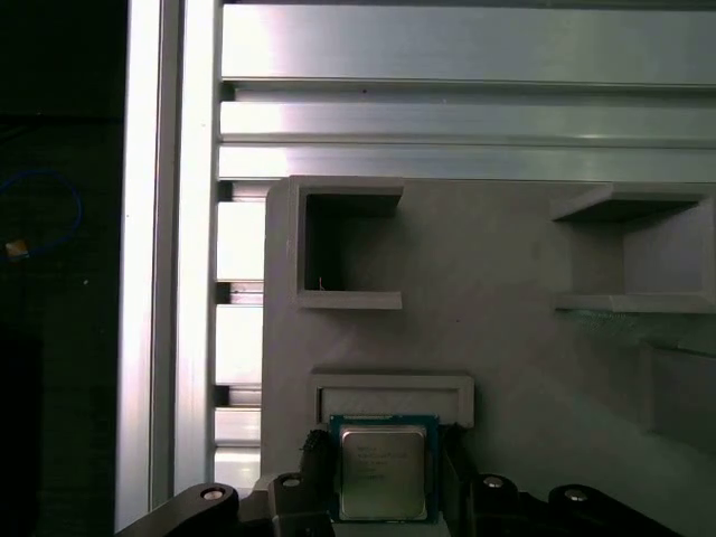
Taking depth into account, what's the distance between the point at <280, 84> and the point at <71, 430>, in m? -> Roughly 1.136 meters.
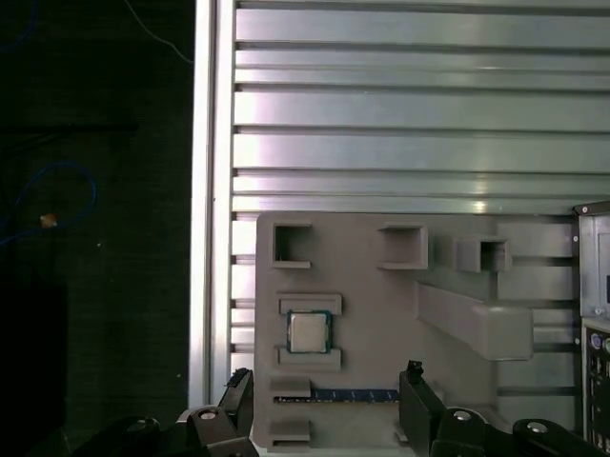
Taking depth into account, what's the distance between the point at <342, 241> and the point at <76, 76>, in m? -> Roughly 1.281 meters.
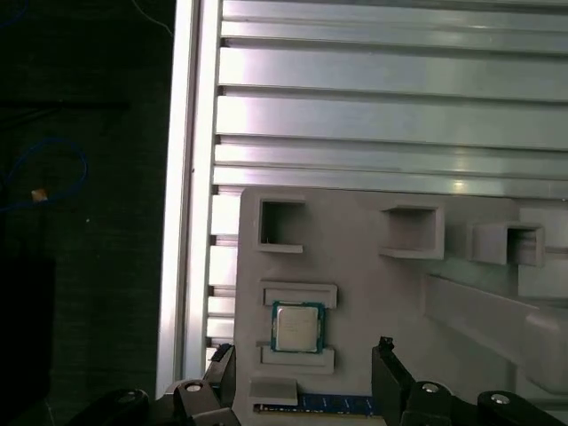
Taking depth into account, what's the distance between the point at <151, 63> and the point at <112, 76>, in m? -> Roughly 0.137 meters.
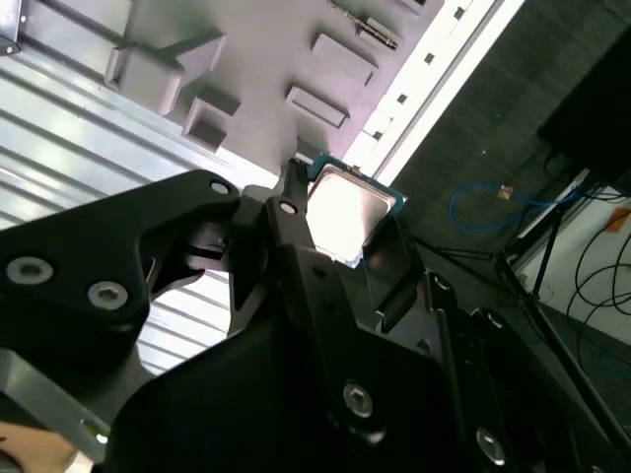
Taking depth into account, what's the distance between the point at <80, 49> and the point at <230, 348>, in m? -> Roughly 0.376 meters.
